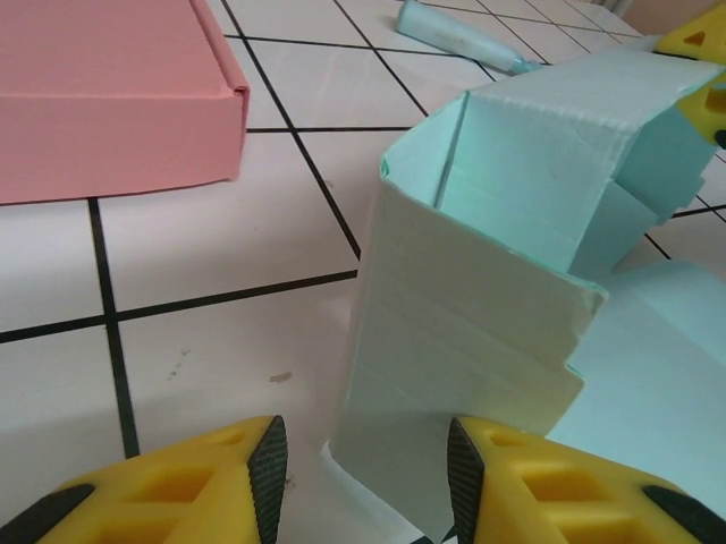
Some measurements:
Looking at the image, are the gripper's fingertips to the left or to the right of the pink box @ (125, 95)?
[A] left
[B] right
B
Must the paper box @ (523, 189) go left or right to be in the horizontal centre of the picture?
[A] left
[B] right
A
Is the pink box @ (125, 95) supposed to come closer to the camera or go farther from the camera to get to the paper box @ (523, 189)?
[A] closer
[B] farther
A
On the screen, to get to the pink box @ (125, 95), which vertical direction does the paper box @ (523, 189) need to take?
[A] up
[B] down
A
